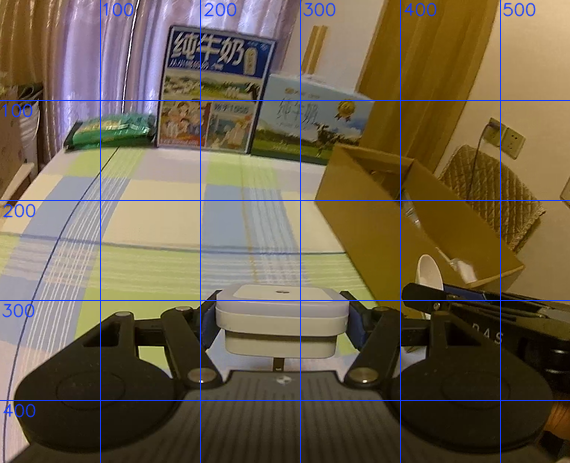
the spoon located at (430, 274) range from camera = 21 cm
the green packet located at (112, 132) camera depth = 49 cm
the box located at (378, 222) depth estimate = 37 cm
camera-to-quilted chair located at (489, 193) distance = 73 cm
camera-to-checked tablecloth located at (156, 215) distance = 40 cm
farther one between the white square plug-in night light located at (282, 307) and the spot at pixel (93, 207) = the spot at pixel (93, 207)
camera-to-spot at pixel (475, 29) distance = 62 cm
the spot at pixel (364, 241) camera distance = 40 cm
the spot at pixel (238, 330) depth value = 11 cm
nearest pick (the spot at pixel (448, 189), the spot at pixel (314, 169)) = the spot at pixel (448, 189)
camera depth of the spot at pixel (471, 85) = 78 cm
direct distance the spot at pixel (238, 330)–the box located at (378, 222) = 30 cm
